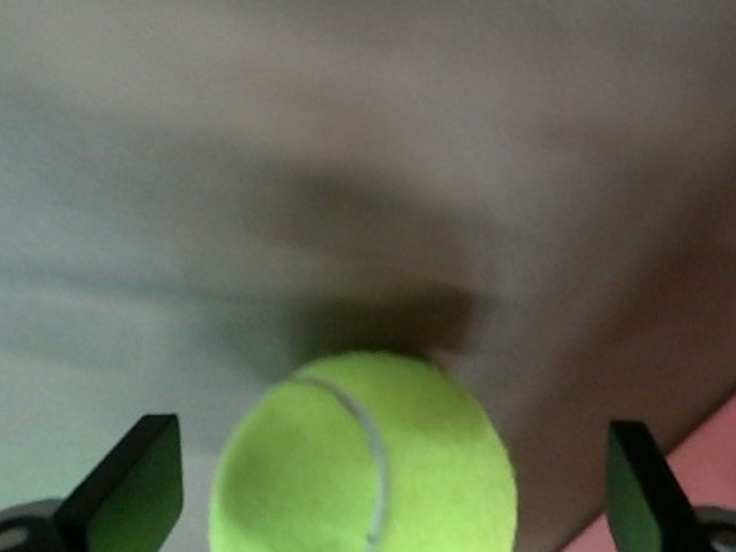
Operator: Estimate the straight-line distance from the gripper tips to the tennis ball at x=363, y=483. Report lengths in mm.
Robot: 45
